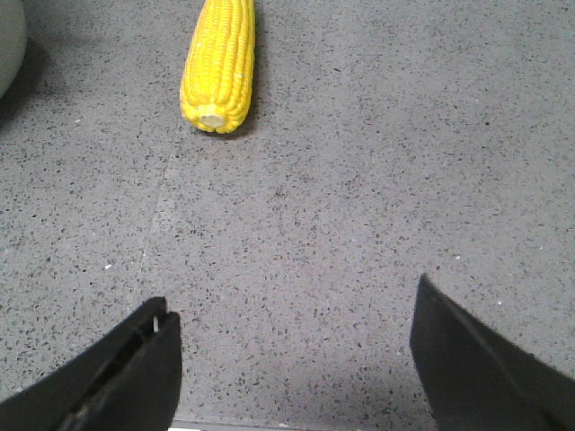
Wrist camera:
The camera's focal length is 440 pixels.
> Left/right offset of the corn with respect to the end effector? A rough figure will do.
Left by 5 centimeters.
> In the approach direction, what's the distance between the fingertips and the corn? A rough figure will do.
23 centimeters.
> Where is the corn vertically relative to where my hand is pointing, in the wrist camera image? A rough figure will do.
Up by 5 centimeters.
